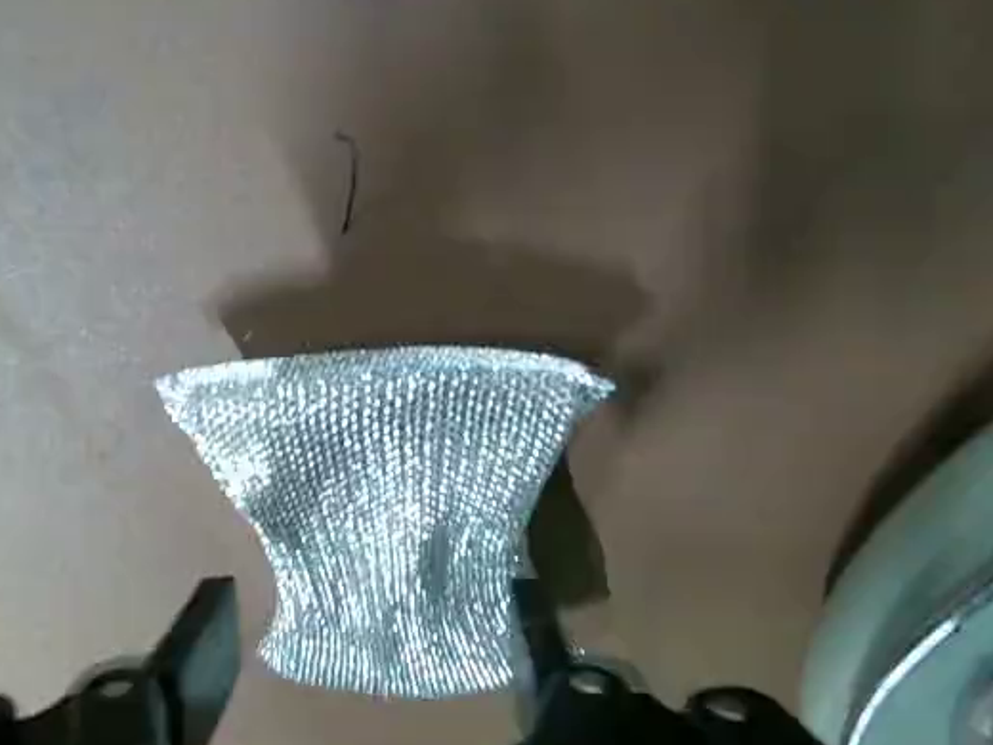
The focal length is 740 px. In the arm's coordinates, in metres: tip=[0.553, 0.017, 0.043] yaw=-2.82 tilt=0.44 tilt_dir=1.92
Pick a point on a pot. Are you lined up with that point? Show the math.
Pot: at (951, 631)
Going straight down, the gripper lands at: (380, 547)
Error right in the image ~ 0.109 m
Error up in the image ~ 0.008 m (as if seen from straight overhead; perspective puts the point's pixel below the landing spot)
Image right, in the arm's axes = (cos(yaw), sin(yaw)) = (cos(-2.82), sin(-2.82)) = (-0.949, -0.316)
Image up, in the arm's axes = (-sin(yaw), cos(yaw)) = (0.316, -0.949)
Move = error right * image right + error up * image up = 0.109 * (-0.949, -0.316) + 0.008 * (0.316, -0.949) = (-0.101, -0.042) m
New position = tip + move = (0.553, 0.017) + (-0.101, -0.042) = (0.452, -0.025) m
Distance to move = sqrt((-0.101)**2 + (-0.042)**2) = 0.109 m
Lined up (within 0.02 m)? 0.109 >= 0.02, so no
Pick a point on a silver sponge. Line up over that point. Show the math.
Silver sponge: at (400, 516)
Going straight down, the gripper lands at: (380, 547)
Error right in the image ~ 0.005 m
Error up in the image ~ 0.009 m
Image right, in the arm's axes = (cos(yaw), sin(yaw)) = (cos(-2.82), sin(-2.82)) = (-0.949, -0.316)
Image up, in the arm's axes = (-sin(yaw), cos(yaw)) = (0.316, -0.949)
Move = error right * image right + error up * image up = 0.005 * (-0.949, -0.316) + 0.009 * (0.316, -0.949) = (-0.002, -0.010) m
New position = tip + move = (0.553, 0.017) + (-0.002, -0.010) = (0.551, 0.007) m
Distance to move = sqrt((-0.002)**2 + (-0.010)**2) = 0.010 m
Lined up before the move (within 0.02 m)? 0.010 < 0.02, so yes
